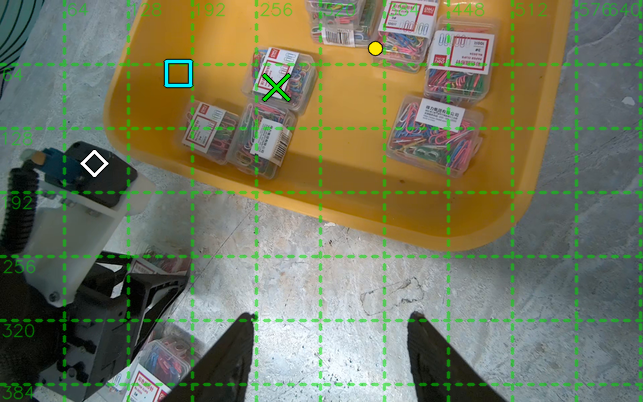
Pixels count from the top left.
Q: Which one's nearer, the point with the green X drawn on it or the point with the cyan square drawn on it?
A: The point with the green X drawn on it, by the look of it.
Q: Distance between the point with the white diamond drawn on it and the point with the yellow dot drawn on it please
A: Around 0.240 m, point to point.
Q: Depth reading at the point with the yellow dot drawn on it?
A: About 0.218 m.
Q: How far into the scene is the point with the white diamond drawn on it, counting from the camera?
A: 0.148 m or so.
